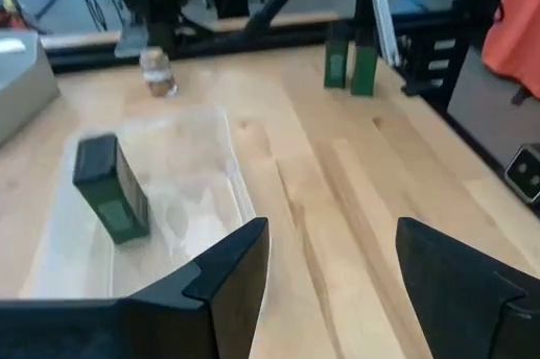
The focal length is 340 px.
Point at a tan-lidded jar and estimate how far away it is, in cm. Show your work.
Pixel: (155, 62)
Opposite edges: (150, 48), (164, 96)
Span in the image = √((164 − 150)² + (96 − 48)²) = 50 px
Actual span ≈ 6.8 cm
Distance from the camera = focal length × actual span ÷ span in the image = 340 × 6.8 ÷ 50 = 46.2 cm
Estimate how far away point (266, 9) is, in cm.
56.9
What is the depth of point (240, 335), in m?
0.077
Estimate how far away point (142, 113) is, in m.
0.469
